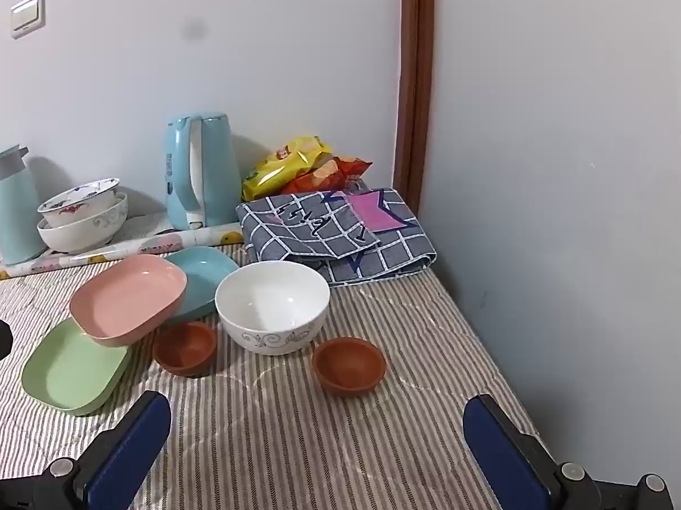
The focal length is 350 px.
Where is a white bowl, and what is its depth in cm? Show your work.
Position in the image: (271, 305)
Endpoints: (216, 308), (327, 308)
Span in pixels = 327 - 216 = 111 px
Real span ≈ 11.6 cm
Depth = focal length · real span / span in pixels = 350 · 11.6 / 111 = 36.6 cm
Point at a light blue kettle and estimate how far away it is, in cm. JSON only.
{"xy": [202, 171], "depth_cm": 51.5}
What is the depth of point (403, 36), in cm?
55.0
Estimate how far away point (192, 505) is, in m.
0.236
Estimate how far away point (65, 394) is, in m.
0.306
